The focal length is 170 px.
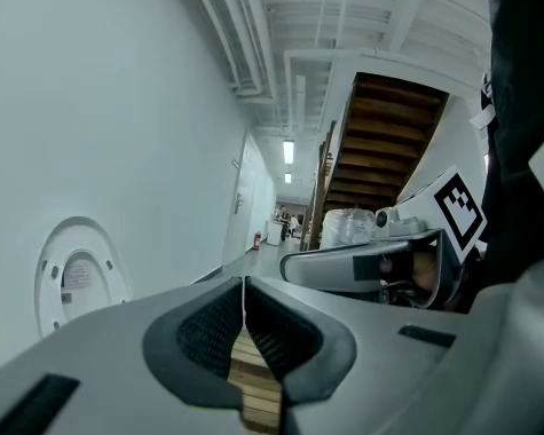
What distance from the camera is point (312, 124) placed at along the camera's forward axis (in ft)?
8.804

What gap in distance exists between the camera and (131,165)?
68.0 cm

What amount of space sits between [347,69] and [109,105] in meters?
2.081

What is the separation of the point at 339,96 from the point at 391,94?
2.080 feet

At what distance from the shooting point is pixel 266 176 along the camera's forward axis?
388.5 cm

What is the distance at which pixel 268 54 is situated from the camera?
1.176 metres

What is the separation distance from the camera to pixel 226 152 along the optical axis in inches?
73.26

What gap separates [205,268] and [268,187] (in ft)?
9.016

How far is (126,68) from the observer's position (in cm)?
46.3

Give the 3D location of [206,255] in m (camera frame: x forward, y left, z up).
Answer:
(1.763, 0.684, -0.425)

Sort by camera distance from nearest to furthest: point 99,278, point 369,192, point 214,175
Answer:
1. point 99,278
2. point 214,175
3. point 369,192

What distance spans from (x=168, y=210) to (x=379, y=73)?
93.41 inches

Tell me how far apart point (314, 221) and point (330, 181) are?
783 millimetres

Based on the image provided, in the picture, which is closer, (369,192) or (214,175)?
(214,175)

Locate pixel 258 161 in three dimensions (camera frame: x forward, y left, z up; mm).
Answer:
(3359, 261, 1117)

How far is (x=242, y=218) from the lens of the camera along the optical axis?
111.63 inches

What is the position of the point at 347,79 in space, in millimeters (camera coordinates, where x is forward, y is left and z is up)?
(1533, -906, 1482)

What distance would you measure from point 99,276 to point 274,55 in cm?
236.1

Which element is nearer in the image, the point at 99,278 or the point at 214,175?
the point at 99,278

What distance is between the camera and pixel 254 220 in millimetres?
3792

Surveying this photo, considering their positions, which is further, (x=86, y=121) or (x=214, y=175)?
(x=214, y=175)

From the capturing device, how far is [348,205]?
312.1 cm

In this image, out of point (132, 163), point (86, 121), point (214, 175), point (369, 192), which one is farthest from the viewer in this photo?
point (369, 192)
